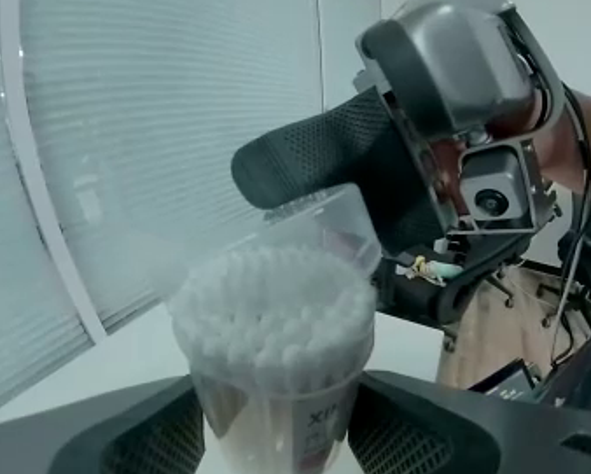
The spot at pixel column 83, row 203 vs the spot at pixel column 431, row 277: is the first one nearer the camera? yes
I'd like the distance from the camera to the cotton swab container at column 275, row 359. approximately 5.3 centimeters
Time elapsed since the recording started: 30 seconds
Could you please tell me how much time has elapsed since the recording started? 30 seconds have elapsed since the recording started.
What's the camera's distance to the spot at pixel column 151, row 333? approximately 48.2 centimeters
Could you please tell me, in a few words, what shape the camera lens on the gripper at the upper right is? Round
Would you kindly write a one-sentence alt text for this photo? A robot gripper holds an open container of cotton swabs while another gripper holds a clear plastic piece just behind it.
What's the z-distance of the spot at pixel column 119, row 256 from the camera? approximately 49.1 centimeters
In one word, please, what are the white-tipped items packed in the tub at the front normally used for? Cleaning
